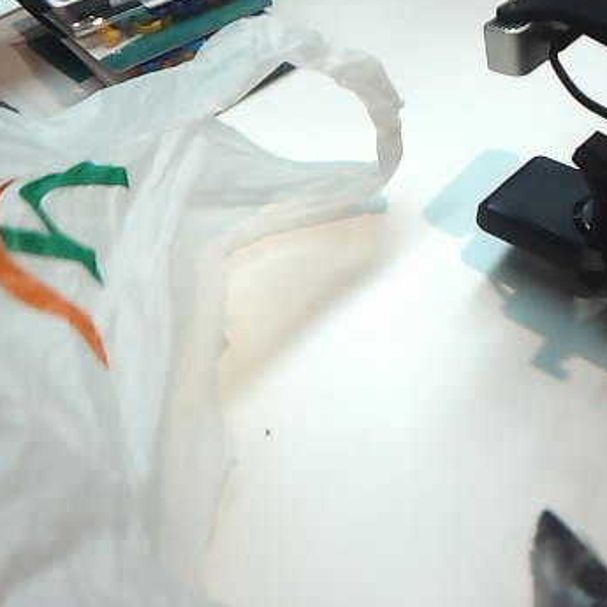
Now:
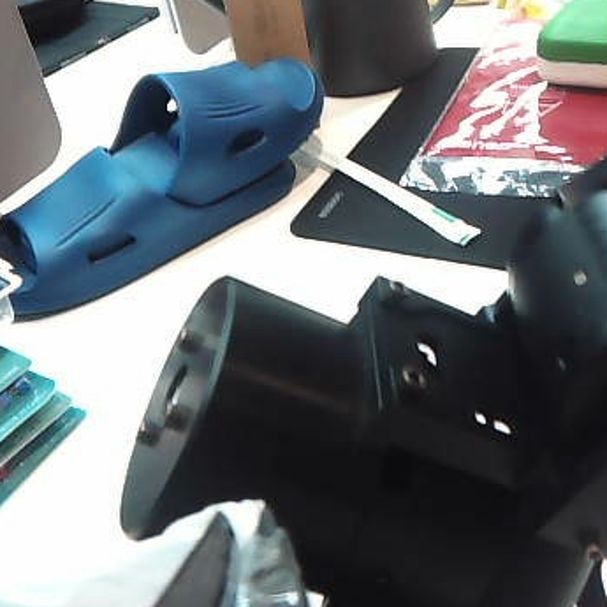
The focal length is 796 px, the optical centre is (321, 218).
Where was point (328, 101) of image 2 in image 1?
out of view
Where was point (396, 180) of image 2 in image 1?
out of view
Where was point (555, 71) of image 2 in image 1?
out of view
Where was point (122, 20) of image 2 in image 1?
out of view
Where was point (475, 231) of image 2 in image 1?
out of view
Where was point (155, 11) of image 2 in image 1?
out of view
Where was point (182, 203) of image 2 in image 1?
out of view
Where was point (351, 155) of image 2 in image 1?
out of view
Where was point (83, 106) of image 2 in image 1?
out of view
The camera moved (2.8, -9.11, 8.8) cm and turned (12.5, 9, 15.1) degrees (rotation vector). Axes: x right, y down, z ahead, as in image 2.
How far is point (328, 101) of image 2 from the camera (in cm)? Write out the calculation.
In image 1: out of view, so can't triangulate
Depth ≈ 81.7 cm
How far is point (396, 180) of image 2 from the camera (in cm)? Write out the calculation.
In image 1: out of view, so can't triangulate
Depth ≈ 65.5 cm
